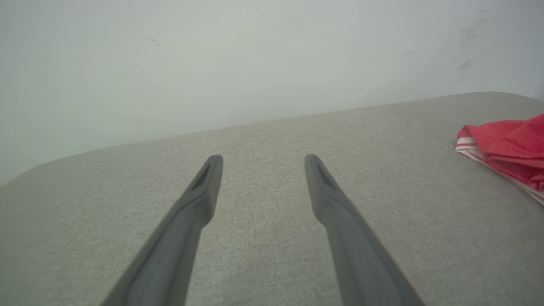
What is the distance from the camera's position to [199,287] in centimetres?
15.6

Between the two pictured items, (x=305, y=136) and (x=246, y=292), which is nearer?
(x=246, y=292)

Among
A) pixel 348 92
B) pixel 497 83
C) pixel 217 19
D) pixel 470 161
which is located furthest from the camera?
pixel 497 83

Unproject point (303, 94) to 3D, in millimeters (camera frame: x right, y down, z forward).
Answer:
(85, -138, 565)

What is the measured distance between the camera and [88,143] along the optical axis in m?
0.538

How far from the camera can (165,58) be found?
18.41 inches

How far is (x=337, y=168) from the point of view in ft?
0.840

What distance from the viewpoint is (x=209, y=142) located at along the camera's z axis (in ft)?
1.168

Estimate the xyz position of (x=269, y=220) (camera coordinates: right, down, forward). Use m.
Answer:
(-0.002, 0.072, 0.201)

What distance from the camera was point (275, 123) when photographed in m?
0.400

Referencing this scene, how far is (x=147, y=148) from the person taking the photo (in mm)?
360

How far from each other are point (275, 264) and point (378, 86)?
0.584 m

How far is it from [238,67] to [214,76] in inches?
2.46

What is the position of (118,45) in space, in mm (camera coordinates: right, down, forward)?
(-332, -219, 440)

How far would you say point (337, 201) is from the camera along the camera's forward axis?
0.250 ft

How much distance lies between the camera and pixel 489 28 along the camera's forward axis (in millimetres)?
554

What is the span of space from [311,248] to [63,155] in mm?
707

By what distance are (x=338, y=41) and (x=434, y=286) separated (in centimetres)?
51.5

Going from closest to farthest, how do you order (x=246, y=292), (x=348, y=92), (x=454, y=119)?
(x=246, y=292), (x=454, y=119), (x=348, y=92)

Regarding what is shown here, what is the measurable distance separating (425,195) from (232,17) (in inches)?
18.66

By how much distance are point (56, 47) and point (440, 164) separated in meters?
0.730

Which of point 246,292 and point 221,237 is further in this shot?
point 221,237

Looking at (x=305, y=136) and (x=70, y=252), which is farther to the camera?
(x=305, y=136)
